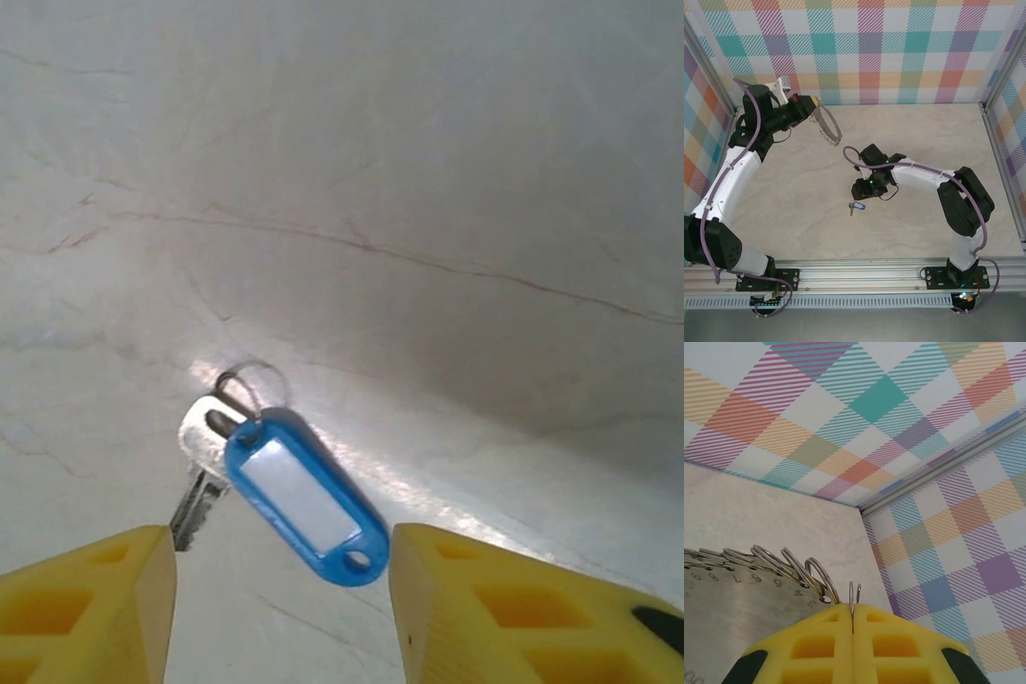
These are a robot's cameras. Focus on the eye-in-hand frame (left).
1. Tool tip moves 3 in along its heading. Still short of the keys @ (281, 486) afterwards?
No.
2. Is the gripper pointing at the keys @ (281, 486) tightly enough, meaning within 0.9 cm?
No.
